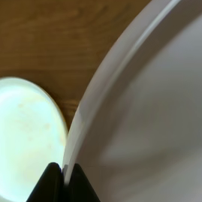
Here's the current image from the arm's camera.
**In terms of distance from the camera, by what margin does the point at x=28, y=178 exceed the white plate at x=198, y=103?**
21.4 centimetres.

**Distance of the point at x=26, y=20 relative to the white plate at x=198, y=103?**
31.1 centimetres.

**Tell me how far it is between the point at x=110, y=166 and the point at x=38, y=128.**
23.5 centimetres.

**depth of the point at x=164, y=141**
11.8 centimetres.

